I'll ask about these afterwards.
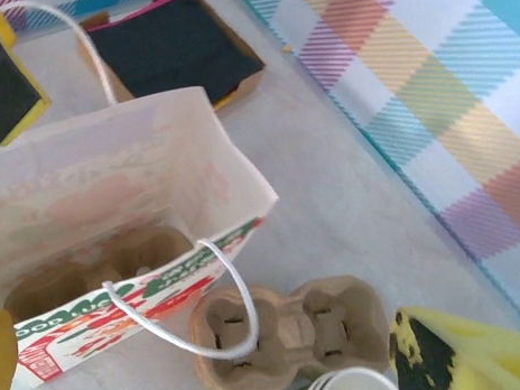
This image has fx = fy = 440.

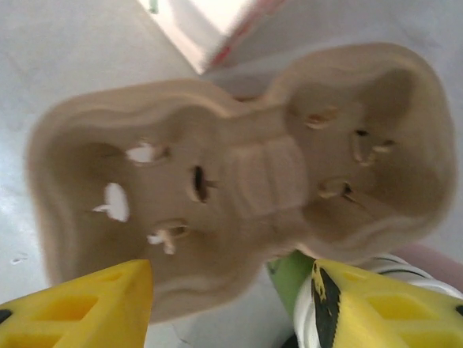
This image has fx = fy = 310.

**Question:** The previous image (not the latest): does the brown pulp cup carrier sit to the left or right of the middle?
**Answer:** left

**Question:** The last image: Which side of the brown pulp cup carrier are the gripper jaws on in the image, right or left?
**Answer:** left

